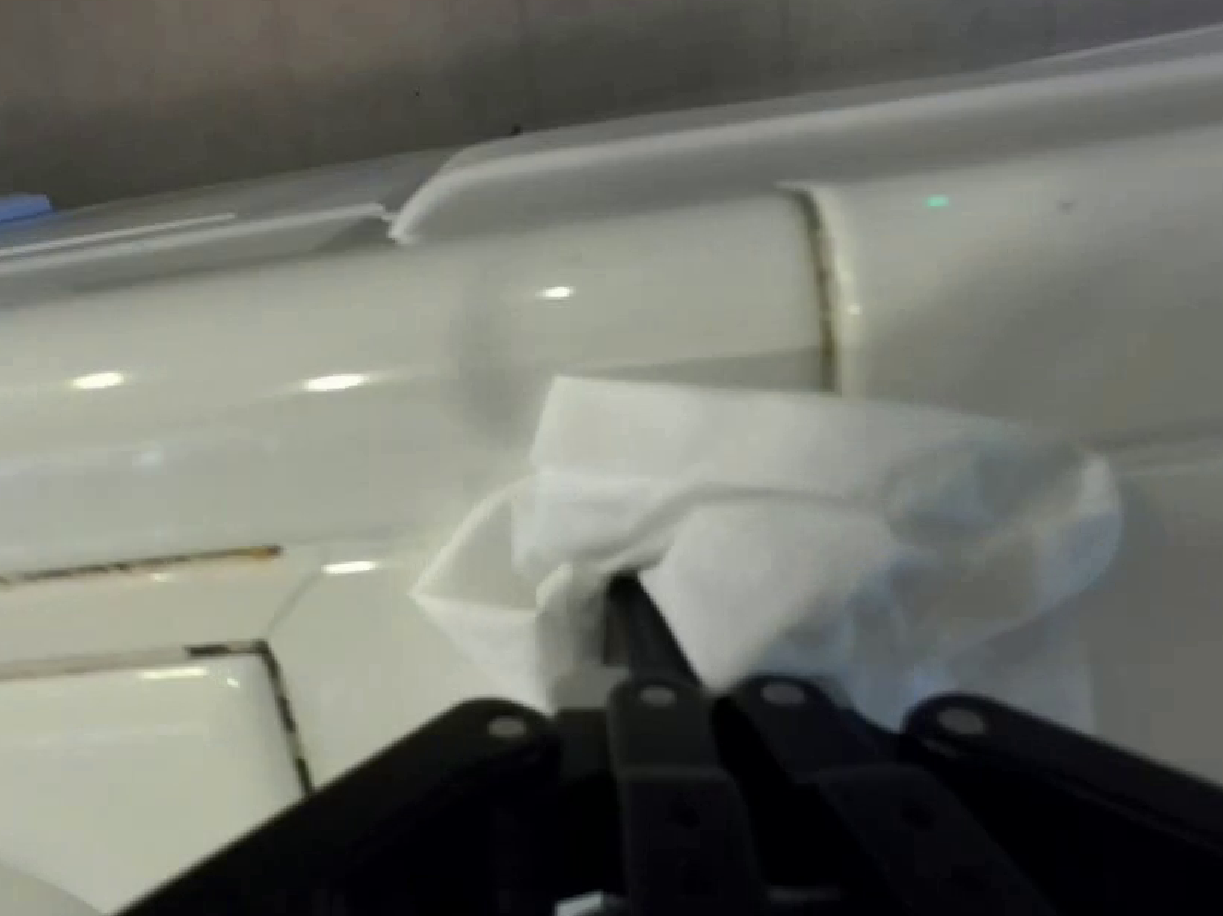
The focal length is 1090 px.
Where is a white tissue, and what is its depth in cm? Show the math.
Pixel: (860, 542)
Opposite edges: (454, 536), (1097, 578)
Size in pixels = sqrt((1097 - 454)^2 + (578 - 536)^2) = 644 px
Physical size: about 9.4 cm
Depth = focal length * physical size / size in pixels = 1090 * 9.4 / 644 = 15.9 cm
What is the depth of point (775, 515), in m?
0.149
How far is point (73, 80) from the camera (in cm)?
104.8
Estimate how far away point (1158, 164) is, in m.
0.144
